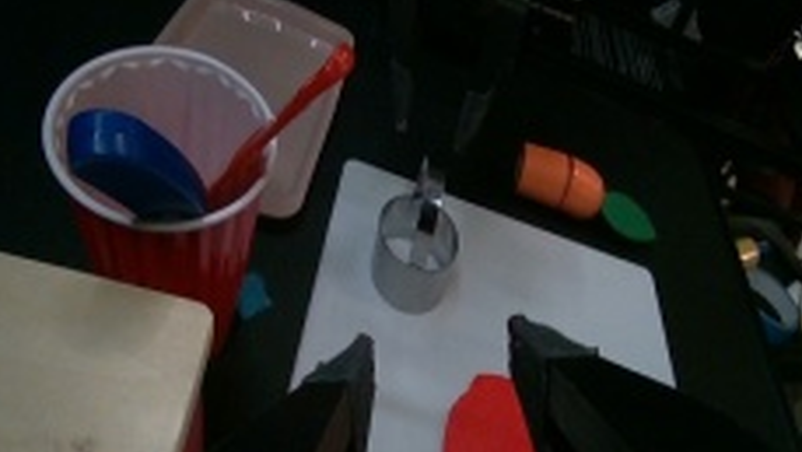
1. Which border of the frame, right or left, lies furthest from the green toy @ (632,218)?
Left
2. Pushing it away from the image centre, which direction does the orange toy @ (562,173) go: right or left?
Right
